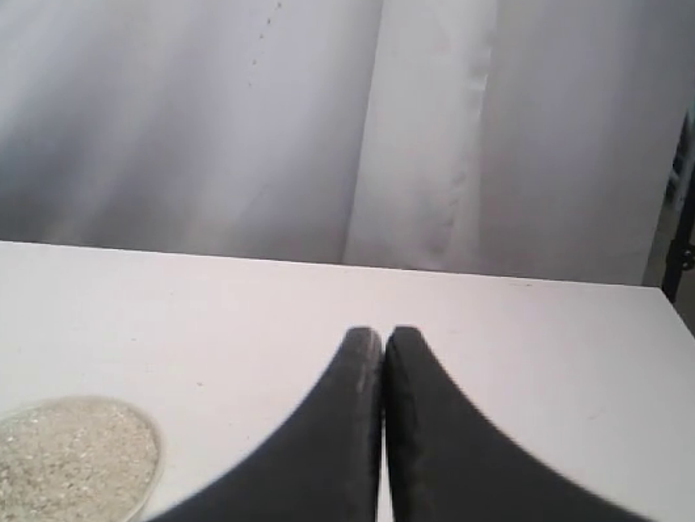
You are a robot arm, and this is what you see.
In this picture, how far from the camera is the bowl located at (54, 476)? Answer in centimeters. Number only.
37.0
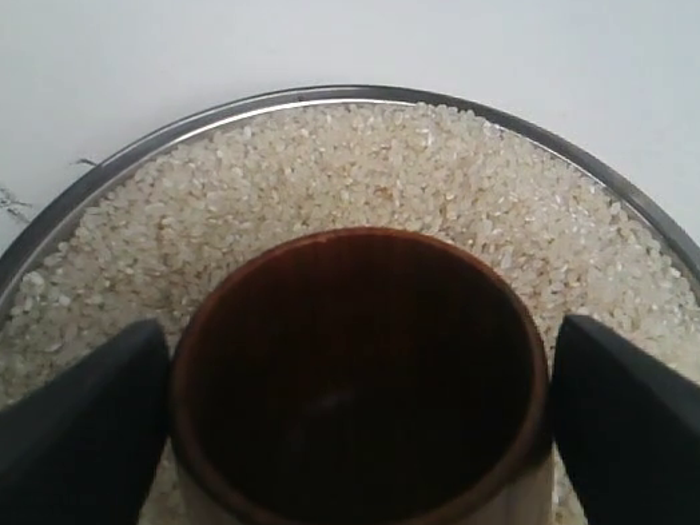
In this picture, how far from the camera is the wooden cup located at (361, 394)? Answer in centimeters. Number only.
15.8
